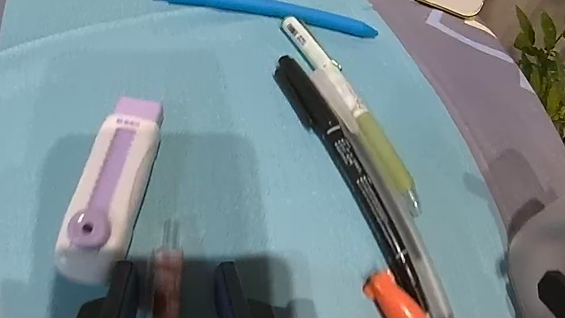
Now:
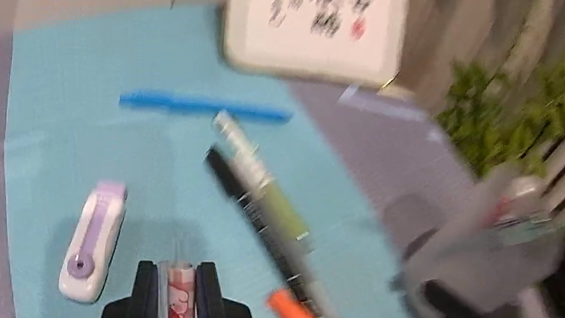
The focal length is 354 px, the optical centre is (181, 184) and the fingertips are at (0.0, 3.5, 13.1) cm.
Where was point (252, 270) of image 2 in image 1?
[345, 238]
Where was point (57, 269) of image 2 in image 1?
[54, 232]
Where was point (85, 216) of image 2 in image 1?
[96, 156]
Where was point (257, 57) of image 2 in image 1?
out of view
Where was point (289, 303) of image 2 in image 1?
[392, 291]
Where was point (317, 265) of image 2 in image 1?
[424, 237]
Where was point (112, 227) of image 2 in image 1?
[140, 166]
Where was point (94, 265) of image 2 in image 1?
[110, 226]
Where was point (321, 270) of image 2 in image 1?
[428, 243]
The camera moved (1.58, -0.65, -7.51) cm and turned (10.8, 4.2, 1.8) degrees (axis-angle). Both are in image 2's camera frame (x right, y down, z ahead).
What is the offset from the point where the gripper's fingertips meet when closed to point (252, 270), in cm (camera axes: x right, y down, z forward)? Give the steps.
Same point in image 1: (345, 238)
Lens distortion: too large to triangulate
Depth ≈ 20.8 cm
Right of the camera ≈ 4.3 cm
Down from the camera ≈ 5.2 cm
Offset = (right, down, depth) - fingertips = (4.3, 5.2, 20.8) - (0.0, 3.5, 13.1) = (4.3, 1.7, 7.7) cm
Between the fingers? no
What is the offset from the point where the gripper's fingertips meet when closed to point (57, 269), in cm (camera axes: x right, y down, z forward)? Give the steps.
Same point in image 1: (54, 232)
Lens distortion: too large to triangulate
Depth ≈ 20.2 cm
Right of the camera ≈ -7.6 cm
Down from the camera ≈ 5.2 cm
Offset = (right, down, depth) - fingertips = (-7.6, 5.2, 20.2) - (0.0, 3.5, 13.1) = (-7.6, 1.7, 7.1) cm
Between the fingers? no
